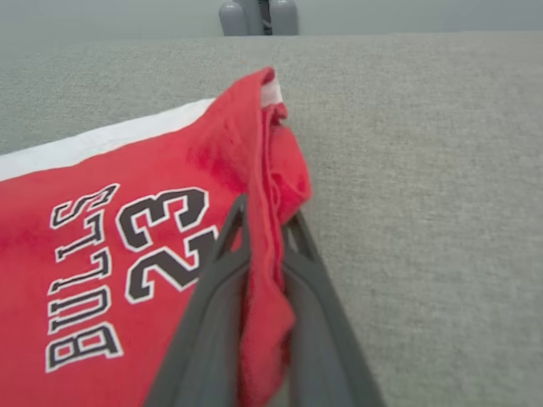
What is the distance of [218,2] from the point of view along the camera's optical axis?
52.1cm

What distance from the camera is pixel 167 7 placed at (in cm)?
53.6

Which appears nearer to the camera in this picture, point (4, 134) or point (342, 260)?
point (342, 260)

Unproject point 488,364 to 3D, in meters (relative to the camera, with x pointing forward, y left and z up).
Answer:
(0.121, -0.071, -0.053)

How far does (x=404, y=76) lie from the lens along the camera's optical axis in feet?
0.69

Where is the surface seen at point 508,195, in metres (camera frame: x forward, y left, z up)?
(0.155, -0.101, 0.004)

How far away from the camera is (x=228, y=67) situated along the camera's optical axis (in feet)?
0.78

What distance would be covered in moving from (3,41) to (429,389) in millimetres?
817

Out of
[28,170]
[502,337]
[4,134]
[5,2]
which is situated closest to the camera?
[502,337]

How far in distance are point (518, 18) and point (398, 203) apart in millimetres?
497

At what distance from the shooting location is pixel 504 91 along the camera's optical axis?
7.55 inches

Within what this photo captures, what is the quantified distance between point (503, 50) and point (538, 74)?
2.9 cm

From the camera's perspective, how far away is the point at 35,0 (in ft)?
1.81

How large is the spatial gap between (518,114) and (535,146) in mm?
22

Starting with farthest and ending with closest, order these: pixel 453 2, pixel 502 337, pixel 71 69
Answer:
pixel 453 2, pixel 71 69, pixel 502 337

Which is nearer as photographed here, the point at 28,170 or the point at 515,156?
the point at 515,156

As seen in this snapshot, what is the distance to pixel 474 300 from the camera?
0.434 ft

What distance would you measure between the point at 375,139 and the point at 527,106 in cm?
8.2

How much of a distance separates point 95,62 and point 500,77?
0.27 meters

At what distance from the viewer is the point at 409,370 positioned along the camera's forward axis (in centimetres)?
12.3

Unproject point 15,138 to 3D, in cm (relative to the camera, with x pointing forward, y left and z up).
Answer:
(21.6, 15.5, 3.9)

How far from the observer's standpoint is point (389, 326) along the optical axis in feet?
0.43
